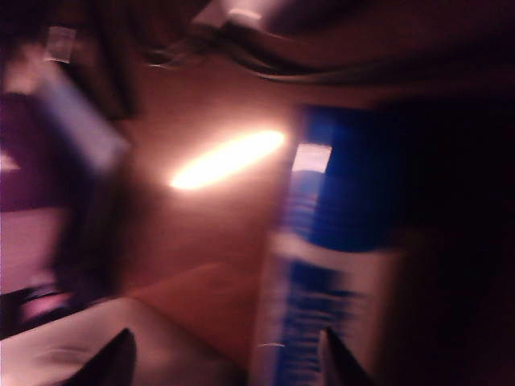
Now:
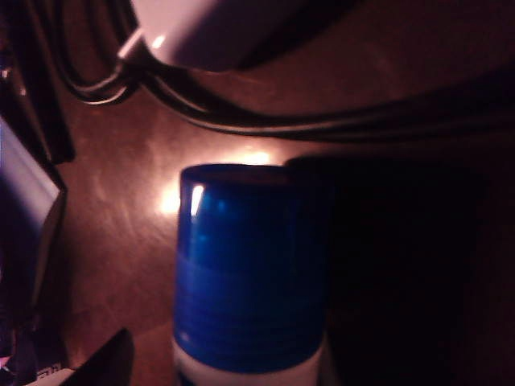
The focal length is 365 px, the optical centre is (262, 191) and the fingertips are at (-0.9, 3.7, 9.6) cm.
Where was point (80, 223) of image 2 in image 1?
[143, 174]
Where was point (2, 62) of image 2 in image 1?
[75, 32]
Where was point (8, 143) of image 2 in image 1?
[73, 102]
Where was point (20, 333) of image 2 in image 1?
[77, 270]
